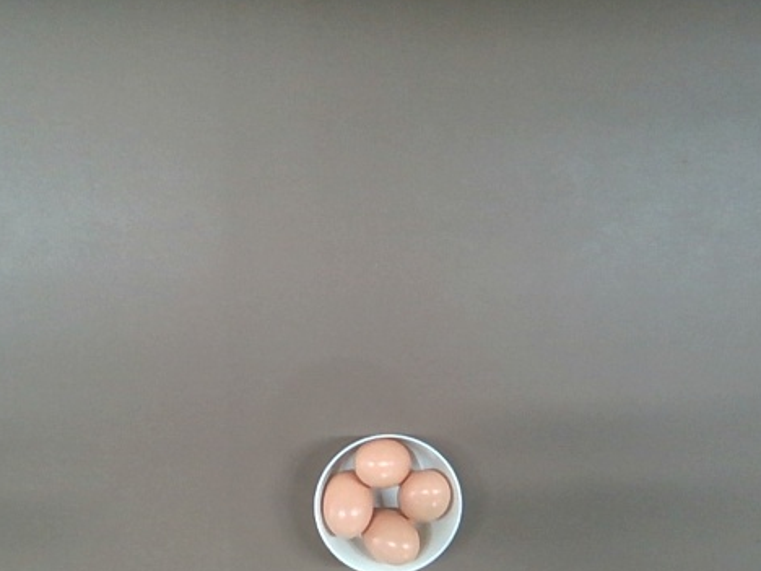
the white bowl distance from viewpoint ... 51.9 centimeters.
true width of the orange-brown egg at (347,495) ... 4.0 centimeters.
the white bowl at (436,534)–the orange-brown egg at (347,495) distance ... 8.4 centimeters.
